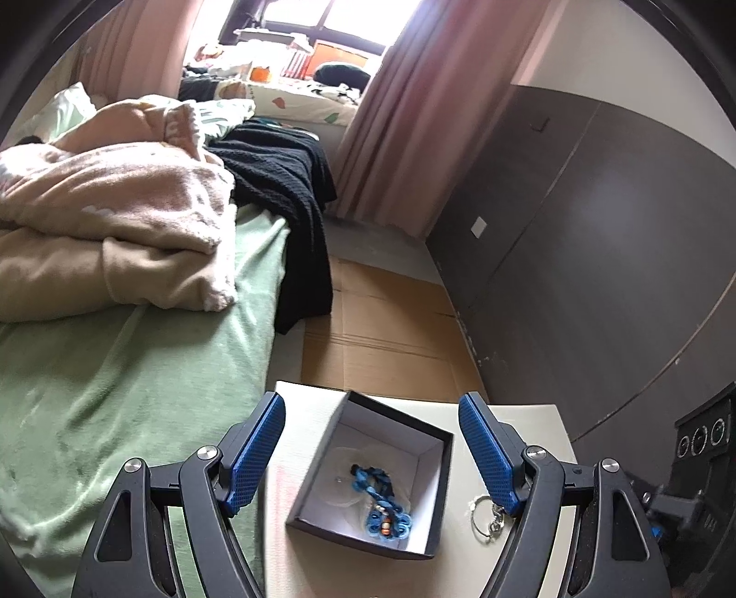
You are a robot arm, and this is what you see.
| the floor located at (376, 239) observed depth (centimeters) | 153.0 |
| 3D dist the white tabletop located at (313, 405) to the floor located at (376, 239) (centimeters) | 137.6 |
| nearest pick (the white tabletop located at (313, 405), the spot at (399, 191)) | white tabletop located at (313, 405) |
